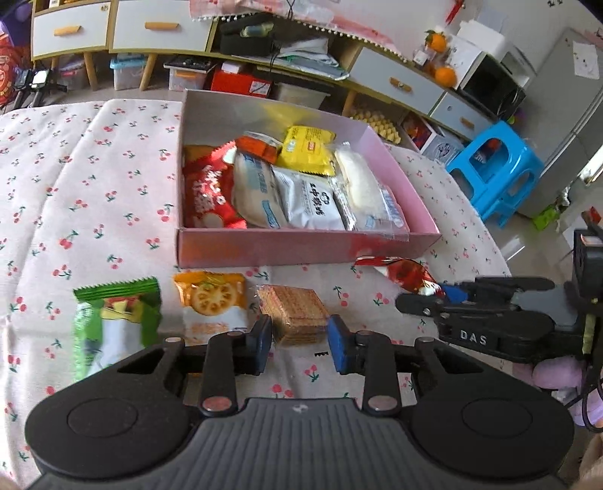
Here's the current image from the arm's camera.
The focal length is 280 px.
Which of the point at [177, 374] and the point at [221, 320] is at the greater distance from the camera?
the point at [221, 320]
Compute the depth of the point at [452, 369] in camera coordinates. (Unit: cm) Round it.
8 cm
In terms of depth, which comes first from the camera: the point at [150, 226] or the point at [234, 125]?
the point at [150, 226]
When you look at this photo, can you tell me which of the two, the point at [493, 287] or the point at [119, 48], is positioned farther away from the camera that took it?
the point at [119, 48]
